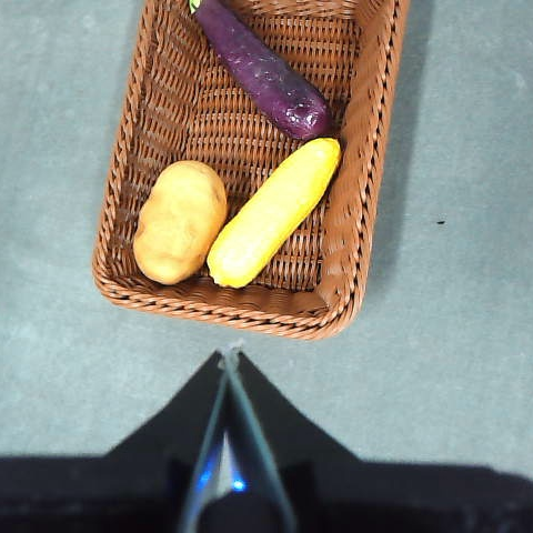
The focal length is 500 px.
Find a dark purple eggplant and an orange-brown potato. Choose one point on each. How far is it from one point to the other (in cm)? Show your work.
Dark purple eggplant: pixel (261, 69), depth ~ 37.0 cm
Orange-brown potato: pixel (180, 221), depth ~ 34.7 cm
Gap in the image plane ~ 12.8 cm
Depth gap = 37.0 - 34.7 = 2.3 cm
Total distance = sqrt(gap in the image plane**2 + depth gap**2) = sqrt(12.8**2 + 2.3**2) = 13.0 cm
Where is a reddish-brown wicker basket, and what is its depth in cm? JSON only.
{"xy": [368, 167], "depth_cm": 33.1}
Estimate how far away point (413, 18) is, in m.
0.405
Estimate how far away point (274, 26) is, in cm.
41.9
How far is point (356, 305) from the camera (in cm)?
31.8
